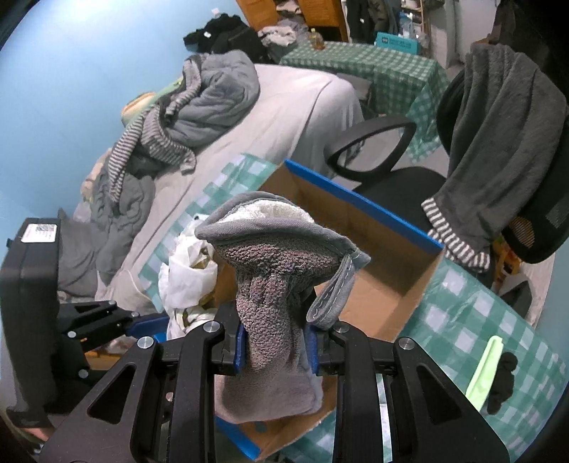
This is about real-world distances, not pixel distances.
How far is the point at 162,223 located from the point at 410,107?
1522mm

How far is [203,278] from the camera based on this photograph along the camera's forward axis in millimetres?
142

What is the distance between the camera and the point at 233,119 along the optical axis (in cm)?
94.9

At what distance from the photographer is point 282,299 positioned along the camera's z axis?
8.8 centimetres

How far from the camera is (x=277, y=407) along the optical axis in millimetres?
93

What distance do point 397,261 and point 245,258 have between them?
26.4 centimetres

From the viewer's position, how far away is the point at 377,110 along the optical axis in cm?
125.1

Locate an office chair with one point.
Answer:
[391,150]

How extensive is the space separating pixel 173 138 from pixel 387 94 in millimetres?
1299

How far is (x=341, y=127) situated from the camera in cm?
98.9

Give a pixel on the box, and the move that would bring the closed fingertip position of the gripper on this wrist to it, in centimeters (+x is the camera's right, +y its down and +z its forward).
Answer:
[377, 249], offset (14.6, -0.9, 16.5)

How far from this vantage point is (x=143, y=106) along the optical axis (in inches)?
48.35

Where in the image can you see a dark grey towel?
(498, 142)

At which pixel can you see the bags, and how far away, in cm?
[189, 274], 14.3 cm

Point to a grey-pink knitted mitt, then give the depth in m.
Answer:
(274, 285), 0.087 m

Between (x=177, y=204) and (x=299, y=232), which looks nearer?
(x=299, y=232)

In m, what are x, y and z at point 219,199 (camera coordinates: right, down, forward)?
(-0.117, -0.064, 0.448)

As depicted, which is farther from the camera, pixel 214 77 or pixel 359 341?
pixel 214 77

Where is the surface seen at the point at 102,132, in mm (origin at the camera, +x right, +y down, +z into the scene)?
(-1472, -832, 1287)

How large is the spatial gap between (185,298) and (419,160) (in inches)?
53.94

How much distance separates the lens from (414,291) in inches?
7.93

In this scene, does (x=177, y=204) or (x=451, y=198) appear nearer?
(x=451, y=198)
